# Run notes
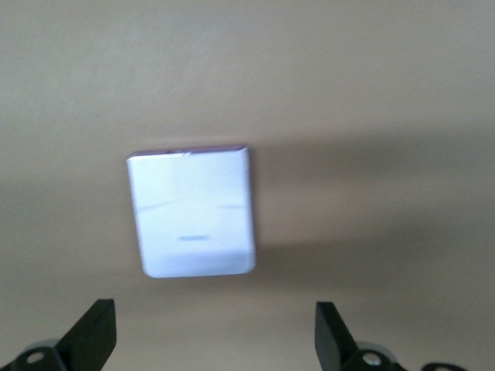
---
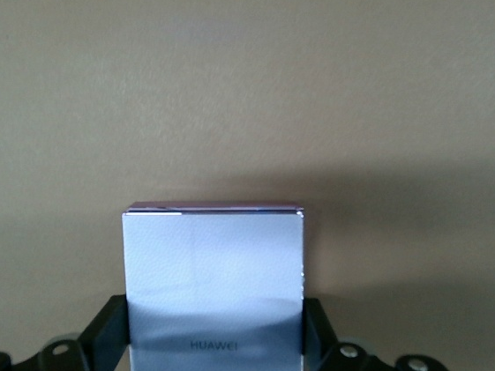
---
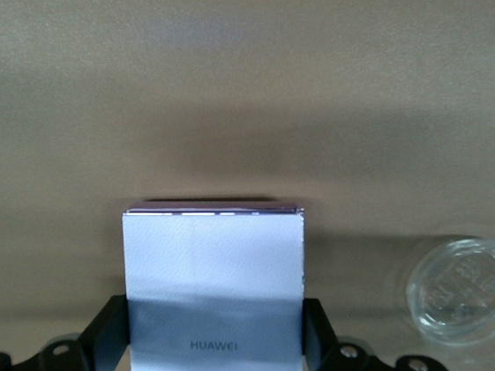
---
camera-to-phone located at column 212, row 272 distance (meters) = 0.14
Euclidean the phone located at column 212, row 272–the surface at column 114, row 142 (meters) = 0.07
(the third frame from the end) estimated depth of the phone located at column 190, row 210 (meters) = 0.22
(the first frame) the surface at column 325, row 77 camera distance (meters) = 0.21
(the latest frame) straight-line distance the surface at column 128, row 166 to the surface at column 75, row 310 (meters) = 0.08
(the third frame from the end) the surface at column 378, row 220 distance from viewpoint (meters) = 0.23
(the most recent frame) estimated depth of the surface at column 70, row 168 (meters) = 0.15
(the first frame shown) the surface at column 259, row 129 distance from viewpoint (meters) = 0.22
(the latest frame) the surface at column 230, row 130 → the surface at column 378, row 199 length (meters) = 0.08
